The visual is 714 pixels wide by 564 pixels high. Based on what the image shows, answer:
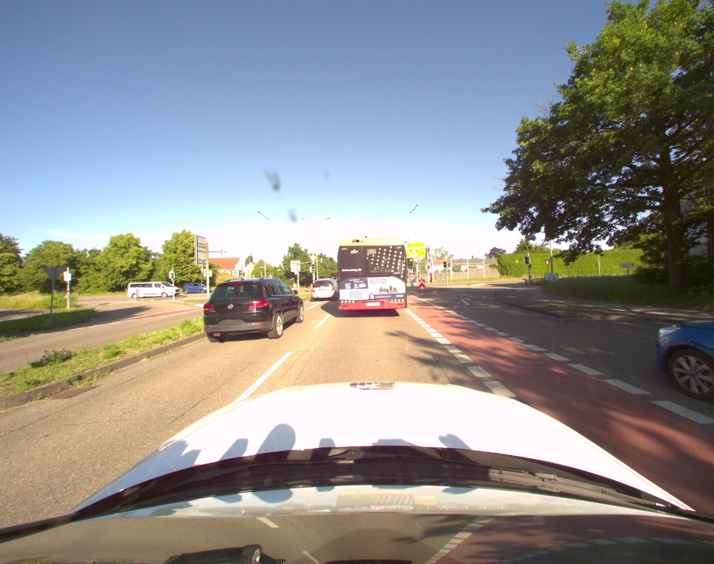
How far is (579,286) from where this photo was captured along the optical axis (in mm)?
15254

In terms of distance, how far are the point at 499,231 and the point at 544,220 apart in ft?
8.42

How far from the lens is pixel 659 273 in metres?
13.7

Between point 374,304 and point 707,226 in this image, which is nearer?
point 374,304

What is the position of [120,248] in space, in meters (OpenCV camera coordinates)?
(-46.23, -6.58, 57.08)

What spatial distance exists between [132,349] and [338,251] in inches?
247

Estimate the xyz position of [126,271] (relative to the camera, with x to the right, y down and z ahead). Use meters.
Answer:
(-45.50, -2.08, 57.69)

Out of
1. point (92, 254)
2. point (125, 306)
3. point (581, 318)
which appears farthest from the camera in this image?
point (92, 254)

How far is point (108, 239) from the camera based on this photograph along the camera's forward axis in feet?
188

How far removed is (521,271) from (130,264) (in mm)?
81163

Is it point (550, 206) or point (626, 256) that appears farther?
point (626, 256)

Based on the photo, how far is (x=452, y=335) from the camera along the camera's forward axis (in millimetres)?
7220

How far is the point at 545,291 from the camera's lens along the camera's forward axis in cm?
1905

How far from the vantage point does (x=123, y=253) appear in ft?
190

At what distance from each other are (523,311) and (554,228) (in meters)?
7.33

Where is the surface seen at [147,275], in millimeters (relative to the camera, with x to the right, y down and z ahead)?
(-42459, -1433, 59079)

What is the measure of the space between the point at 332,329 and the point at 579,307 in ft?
32.4

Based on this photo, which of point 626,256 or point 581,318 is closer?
point 581,318

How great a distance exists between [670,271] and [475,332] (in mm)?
10221

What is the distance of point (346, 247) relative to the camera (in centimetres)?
1026

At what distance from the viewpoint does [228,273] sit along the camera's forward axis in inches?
2752

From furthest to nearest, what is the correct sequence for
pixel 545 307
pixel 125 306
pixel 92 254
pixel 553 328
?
pixel 92 254, pixel 125 306, pixel 545 307, pixel 553 328

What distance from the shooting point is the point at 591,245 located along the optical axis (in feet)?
51.0
